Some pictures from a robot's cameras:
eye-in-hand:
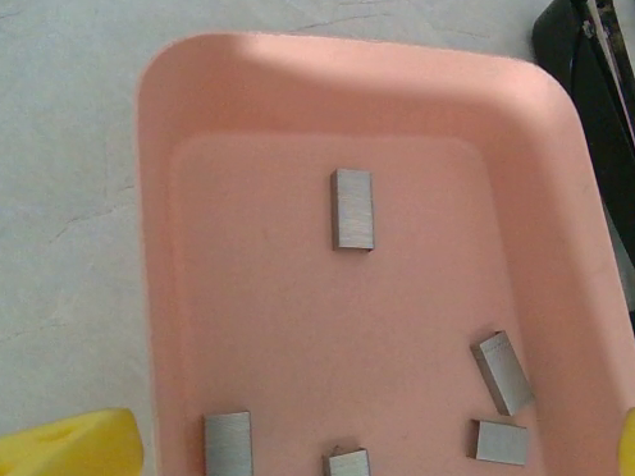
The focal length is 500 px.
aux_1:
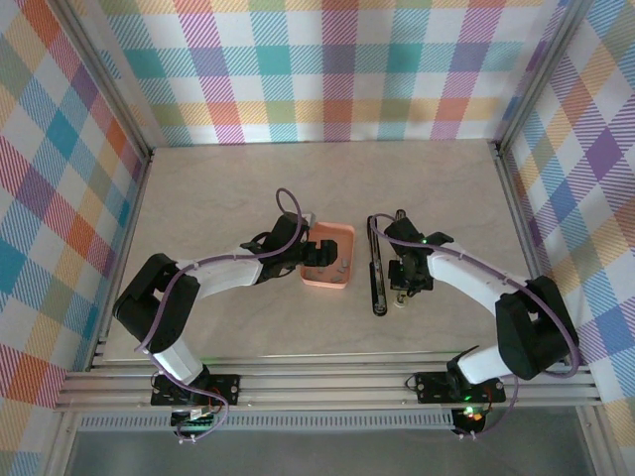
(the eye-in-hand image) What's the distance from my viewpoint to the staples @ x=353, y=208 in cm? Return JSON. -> {"answer_cm": 16.6}
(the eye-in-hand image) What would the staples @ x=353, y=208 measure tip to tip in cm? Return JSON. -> {"answer_cm": 2.8}
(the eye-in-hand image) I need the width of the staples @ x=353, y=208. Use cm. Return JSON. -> {"answer_cm": 1.4}
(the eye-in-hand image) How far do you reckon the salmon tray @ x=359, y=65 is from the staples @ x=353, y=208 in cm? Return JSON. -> {"answer_cm": 4.6}
